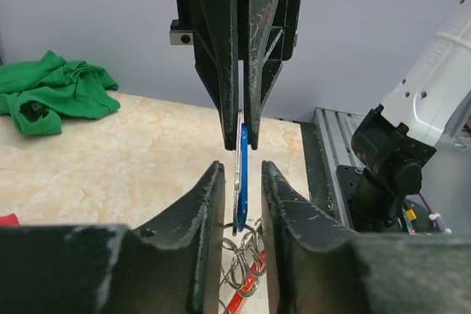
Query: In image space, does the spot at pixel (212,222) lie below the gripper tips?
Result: Yes.
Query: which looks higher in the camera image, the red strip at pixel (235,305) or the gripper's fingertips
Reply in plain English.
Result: The gripper's fingertips are higher in the camera image.
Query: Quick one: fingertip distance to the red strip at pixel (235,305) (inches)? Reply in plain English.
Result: Estimated at 9.5 in.
